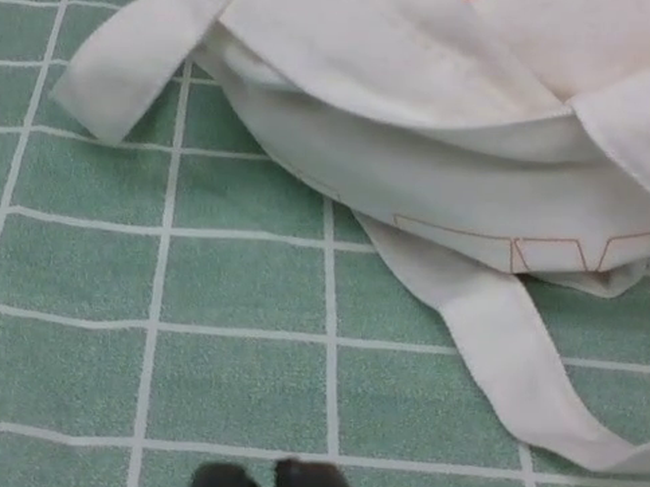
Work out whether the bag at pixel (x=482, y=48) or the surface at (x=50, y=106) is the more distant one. My answer is the surface at (x=50, y=106).
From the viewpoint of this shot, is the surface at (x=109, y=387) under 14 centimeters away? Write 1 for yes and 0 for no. 0
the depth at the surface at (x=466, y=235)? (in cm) Roughly 31.3 centimeters.
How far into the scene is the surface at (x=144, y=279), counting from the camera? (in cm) Roughly 32.4 centimeters from the viewpoint.
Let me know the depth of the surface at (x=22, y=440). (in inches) Roughly 11.1 inches from the viewpoint.
